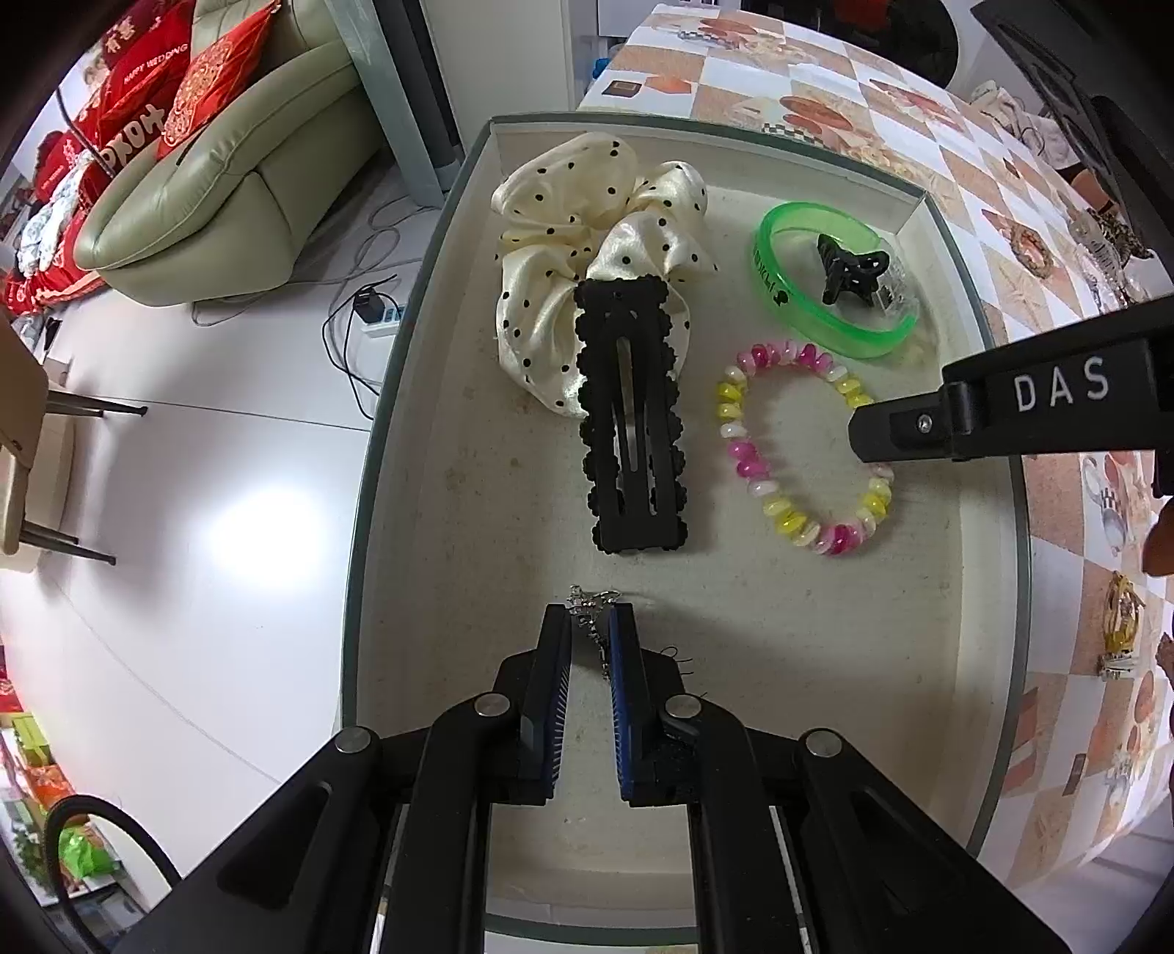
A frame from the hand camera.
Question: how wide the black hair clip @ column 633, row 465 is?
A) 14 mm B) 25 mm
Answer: B)

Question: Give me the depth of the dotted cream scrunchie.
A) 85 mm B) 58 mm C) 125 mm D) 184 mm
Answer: C)

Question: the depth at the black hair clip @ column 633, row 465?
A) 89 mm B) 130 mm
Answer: B)

